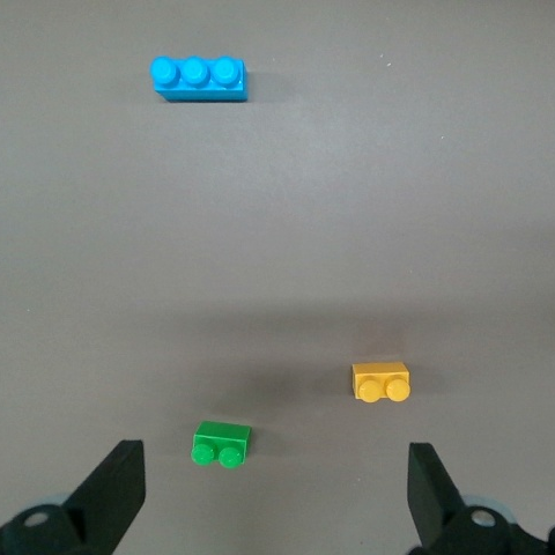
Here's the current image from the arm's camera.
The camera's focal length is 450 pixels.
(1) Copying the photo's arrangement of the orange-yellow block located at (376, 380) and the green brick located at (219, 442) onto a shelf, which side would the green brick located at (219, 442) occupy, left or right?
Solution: left
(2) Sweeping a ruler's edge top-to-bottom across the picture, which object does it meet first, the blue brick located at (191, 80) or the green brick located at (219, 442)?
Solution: the blue brick
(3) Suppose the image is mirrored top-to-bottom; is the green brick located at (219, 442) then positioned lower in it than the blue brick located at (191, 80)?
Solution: no
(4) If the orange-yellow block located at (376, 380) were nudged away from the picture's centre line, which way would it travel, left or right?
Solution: right
